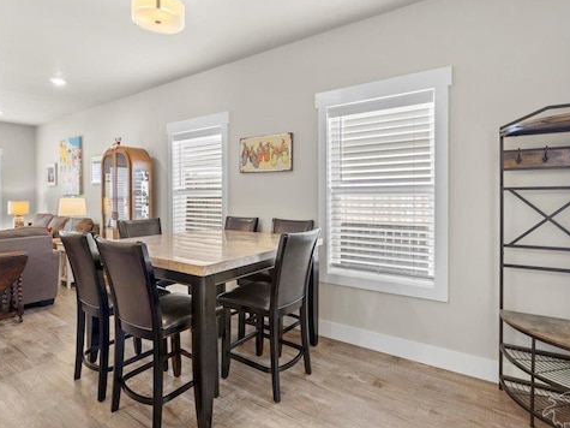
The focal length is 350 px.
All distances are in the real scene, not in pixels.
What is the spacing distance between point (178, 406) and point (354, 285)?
5.35ft

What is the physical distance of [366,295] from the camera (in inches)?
117

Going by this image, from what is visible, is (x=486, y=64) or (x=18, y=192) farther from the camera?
(x=18, y=192)

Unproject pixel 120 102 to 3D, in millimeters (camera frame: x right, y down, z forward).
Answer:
(-2455, -1659, 5061)

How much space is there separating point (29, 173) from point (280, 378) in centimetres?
707

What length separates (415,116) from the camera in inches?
106

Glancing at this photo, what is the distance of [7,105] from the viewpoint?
5.31 metres

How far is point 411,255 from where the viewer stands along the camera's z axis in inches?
109

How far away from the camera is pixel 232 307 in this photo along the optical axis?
2266 millimetres

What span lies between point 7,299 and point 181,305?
8.64 feet

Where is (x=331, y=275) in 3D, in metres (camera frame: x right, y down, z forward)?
(0.41, 0.55, 3.13)

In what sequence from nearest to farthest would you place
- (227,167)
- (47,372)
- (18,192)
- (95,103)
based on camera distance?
(47,372) → (227,167) → (95,103) → (18,192)

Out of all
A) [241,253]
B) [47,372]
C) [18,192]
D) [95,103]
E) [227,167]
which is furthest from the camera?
[18,192]

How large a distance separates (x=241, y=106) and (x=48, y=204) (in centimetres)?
523

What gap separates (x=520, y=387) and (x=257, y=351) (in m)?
1.78

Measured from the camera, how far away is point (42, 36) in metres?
3.06

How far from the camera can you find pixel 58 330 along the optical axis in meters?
3.23

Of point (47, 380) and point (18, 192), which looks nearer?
point (47, 380)

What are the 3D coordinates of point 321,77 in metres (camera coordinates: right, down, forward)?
(0.32, -1.23, 3.12)

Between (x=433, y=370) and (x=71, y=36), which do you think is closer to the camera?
(x=433, y=370)

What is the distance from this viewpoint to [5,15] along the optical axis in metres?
2.67

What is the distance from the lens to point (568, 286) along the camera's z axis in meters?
2.20

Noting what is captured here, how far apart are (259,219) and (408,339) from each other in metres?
1.75
